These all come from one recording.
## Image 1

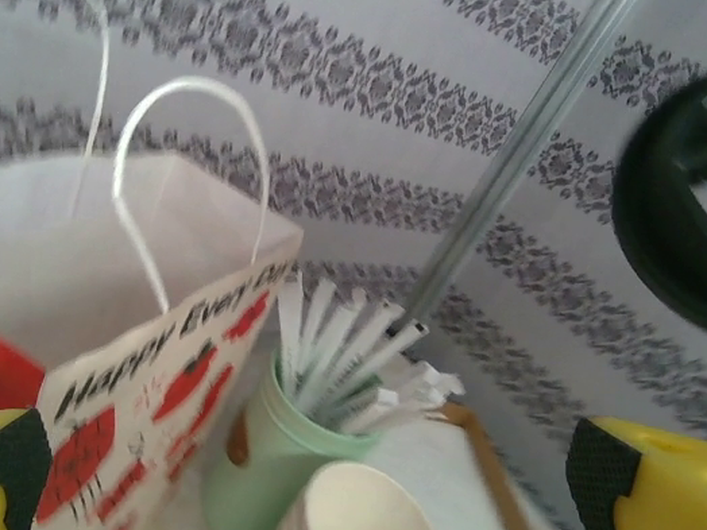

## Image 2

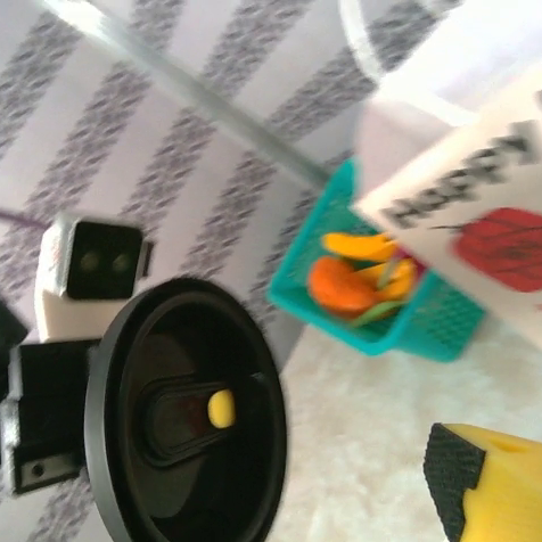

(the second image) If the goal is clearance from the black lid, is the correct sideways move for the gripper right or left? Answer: right
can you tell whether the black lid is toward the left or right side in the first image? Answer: right
